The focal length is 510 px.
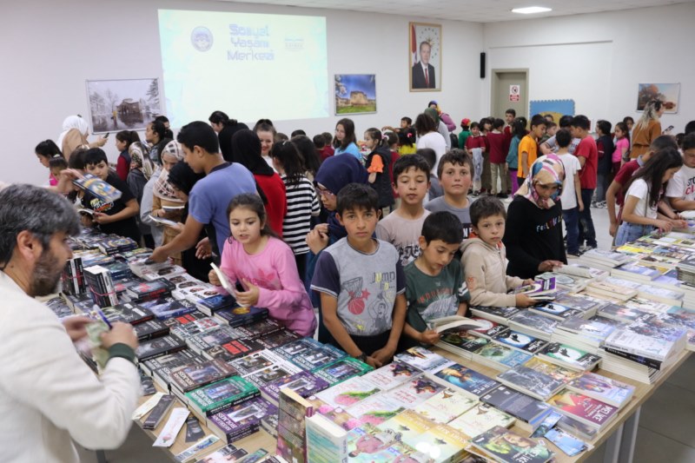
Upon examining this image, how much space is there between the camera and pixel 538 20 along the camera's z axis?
1222cm

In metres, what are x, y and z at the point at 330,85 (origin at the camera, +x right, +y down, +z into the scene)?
(-0.34, -2.94, 10.24)

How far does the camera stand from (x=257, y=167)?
11.4 feet

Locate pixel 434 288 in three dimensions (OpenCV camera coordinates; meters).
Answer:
(0.42, 0.27, 2.44)

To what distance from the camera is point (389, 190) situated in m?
5.58

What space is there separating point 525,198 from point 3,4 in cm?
703

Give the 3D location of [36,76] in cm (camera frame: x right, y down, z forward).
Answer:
(-423, -212, 694)

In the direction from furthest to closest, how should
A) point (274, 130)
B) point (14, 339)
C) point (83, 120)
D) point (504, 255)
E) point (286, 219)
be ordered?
point (83, 120)
point (274, 130)
point (286, 219)
point (504, 255)
point (14, 339)

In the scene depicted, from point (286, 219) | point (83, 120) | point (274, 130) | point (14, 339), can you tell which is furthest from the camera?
point (83, 120)

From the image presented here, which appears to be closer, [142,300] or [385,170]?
[142,300]

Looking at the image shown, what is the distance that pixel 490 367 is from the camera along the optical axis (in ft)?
7.04

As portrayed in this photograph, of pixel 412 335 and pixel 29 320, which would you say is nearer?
pixel 29 320

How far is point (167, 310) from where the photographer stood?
2.65 metres

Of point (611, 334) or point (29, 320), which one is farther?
point (611, 334)

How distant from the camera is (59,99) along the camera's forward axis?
7.13m

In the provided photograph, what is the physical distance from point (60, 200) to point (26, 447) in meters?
0.63

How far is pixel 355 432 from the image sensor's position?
5.39 ft

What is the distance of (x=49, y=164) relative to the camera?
5.11 meters

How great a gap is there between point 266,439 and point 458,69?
1262 centimetres

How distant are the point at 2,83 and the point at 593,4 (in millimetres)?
10446

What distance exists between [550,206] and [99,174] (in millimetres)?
3430

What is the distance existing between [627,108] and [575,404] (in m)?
11.1

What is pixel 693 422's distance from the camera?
115 inches
